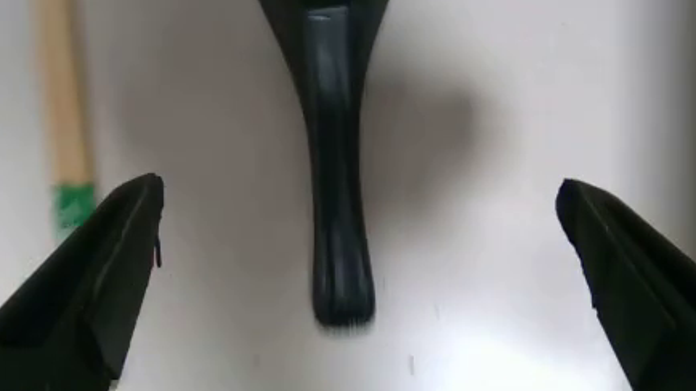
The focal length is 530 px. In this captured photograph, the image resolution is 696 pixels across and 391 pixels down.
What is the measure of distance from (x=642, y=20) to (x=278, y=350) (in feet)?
0.59

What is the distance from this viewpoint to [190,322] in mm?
198

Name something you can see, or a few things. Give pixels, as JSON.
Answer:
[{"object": "black spoon", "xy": [327, 109]}]

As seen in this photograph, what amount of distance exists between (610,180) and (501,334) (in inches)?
2.78

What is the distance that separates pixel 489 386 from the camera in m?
0.21

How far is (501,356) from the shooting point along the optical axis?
0.20m

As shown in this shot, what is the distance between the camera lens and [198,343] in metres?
0.20

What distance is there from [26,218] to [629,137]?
226 mm

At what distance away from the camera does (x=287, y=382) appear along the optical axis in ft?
0.67

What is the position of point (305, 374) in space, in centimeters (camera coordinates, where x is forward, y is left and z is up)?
(20.3, 1.7, -7.0)

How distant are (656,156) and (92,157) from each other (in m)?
0.21

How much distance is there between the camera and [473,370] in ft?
0.67

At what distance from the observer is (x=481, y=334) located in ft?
0.67

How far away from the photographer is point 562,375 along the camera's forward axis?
205 millimetres

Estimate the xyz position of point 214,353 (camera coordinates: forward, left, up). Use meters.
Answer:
(0.201, 0.053, -0.062)
